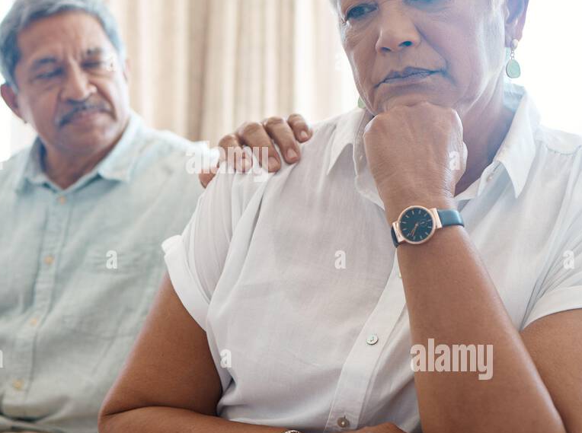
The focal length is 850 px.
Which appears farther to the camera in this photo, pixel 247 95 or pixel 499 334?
pixel 247 95

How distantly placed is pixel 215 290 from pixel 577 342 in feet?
1.49

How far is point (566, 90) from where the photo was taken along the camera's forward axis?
2693 millimetres

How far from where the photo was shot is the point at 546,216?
1042mm

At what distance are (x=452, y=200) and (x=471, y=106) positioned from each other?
0.18m

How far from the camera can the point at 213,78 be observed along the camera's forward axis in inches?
139

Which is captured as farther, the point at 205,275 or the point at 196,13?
the point at 196,13

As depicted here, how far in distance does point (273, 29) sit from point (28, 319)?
6.44ft

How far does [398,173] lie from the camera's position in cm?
100

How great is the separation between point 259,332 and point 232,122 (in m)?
2.42

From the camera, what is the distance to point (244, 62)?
341cm

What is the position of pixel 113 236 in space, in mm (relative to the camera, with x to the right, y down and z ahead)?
(-357, 40, 1690)

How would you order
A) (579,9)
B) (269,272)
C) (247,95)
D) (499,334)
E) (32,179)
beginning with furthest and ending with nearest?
(247,95)
(579,9)
(32,179)
(269,272)
(499,334)

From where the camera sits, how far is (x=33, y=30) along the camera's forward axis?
1.80m

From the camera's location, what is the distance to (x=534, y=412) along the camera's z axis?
2.85ft

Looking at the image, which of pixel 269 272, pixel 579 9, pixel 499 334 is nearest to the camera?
pixel 499 334

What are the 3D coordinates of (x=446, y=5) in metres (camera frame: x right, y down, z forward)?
(0.19, -0.26, 1.05)

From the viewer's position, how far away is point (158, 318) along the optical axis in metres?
1.15

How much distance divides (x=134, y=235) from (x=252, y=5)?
195 centimetres

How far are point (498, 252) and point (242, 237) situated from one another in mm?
328

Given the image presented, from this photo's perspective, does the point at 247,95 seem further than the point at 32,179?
Yes

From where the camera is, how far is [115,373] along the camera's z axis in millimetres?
1577

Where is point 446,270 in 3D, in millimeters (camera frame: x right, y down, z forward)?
(164, 57, 913)
